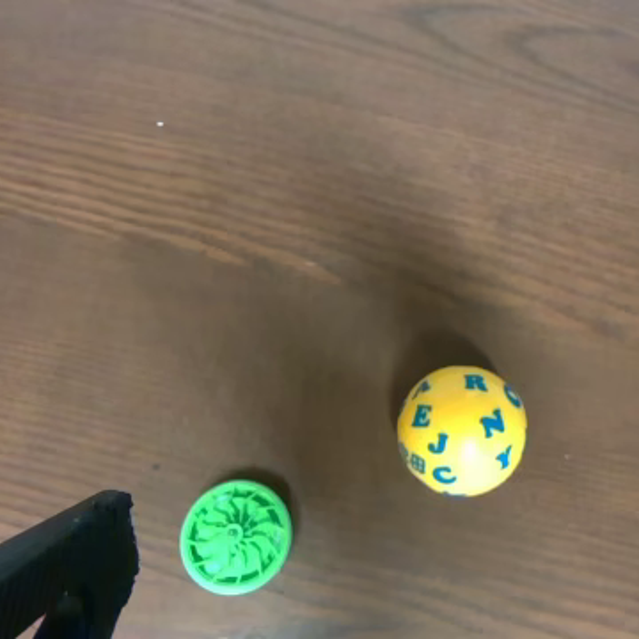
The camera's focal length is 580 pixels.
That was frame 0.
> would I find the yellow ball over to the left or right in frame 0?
right
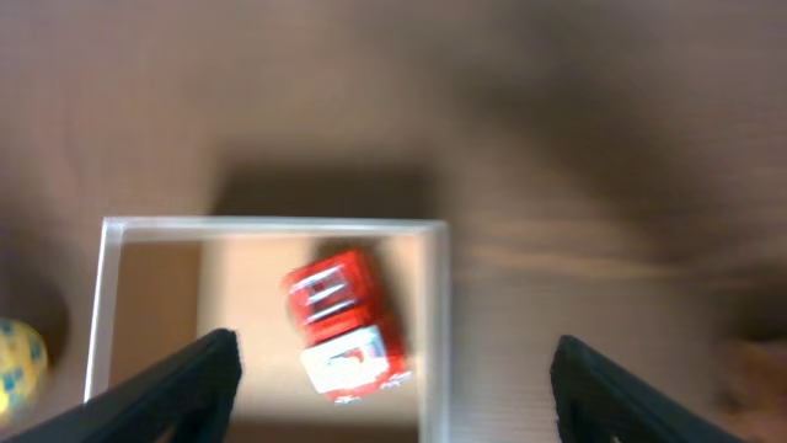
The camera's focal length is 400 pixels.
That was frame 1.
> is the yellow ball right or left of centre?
left
